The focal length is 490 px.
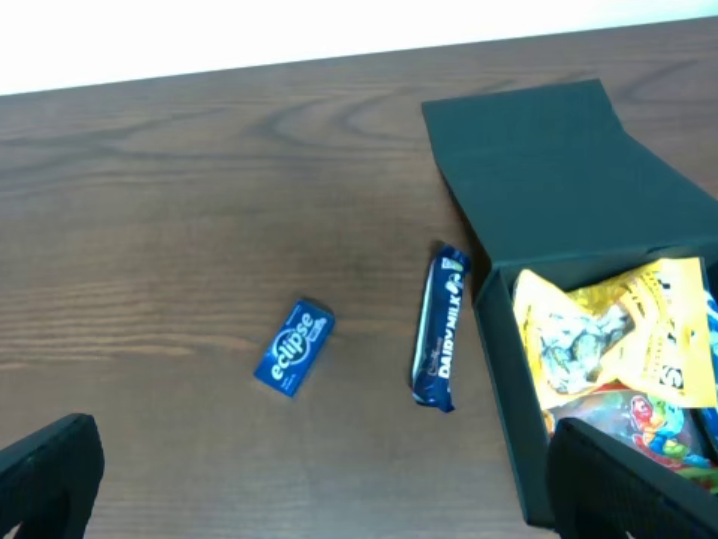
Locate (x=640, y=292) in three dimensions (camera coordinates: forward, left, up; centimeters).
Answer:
(38.3, -21.2, -1.8)

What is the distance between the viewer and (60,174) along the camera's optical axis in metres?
0.519

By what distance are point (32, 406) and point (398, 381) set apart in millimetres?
329

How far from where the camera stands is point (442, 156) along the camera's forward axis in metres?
0.519

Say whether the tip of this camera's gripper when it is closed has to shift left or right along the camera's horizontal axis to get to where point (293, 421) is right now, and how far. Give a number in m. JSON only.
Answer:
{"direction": "left", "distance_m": 0.047}

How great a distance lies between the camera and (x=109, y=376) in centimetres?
42.4

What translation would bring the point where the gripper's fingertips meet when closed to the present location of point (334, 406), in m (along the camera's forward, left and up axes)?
(0.319, 0.013, -0.083)

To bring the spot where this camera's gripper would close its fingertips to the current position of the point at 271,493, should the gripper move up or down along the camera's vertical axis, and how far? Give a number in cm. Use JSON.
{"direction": "down", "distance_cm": 14.6}

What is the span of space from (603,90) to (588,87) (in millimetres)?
16

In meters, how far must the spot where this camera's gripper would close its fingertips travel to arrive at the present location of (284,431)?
0.331

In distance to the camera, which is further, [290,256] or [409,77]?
[409,77]

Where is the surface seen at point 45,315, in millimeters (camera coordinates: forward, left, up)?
(448, 306, -45)

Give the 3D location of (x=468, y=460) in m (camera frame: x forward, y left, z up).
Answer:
(0.397, -0.087, -0.153)

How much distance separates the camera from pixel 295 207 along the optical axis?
1.632ft

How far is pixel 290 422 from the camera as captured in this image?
0.408m

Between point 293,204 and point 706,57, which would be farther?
point 706,57

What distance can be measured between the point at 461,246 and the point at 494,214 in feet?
0.172

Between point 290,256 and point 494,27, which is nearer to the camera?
point 290,256

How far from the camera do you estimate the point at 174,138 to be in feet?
1.764

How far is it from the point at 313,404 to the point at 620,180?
347mm

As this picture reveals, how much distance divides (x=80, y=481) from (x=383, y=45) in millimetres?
601

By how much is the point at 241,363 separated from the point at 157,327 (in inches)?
3.55

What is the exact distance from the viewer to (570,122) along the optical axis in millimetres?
536

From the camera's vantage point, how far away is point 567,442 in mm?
90

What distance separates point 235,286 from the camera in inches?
18.13

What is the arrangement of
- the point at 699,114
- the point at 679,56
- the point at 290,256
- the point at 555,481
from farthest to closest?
1. the point at 679,56
2. the point at 699,114
3. the point at 290,256
4. the point at 555,481

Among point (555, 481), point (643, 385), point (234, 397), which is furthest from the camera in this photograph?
point (234, 397)
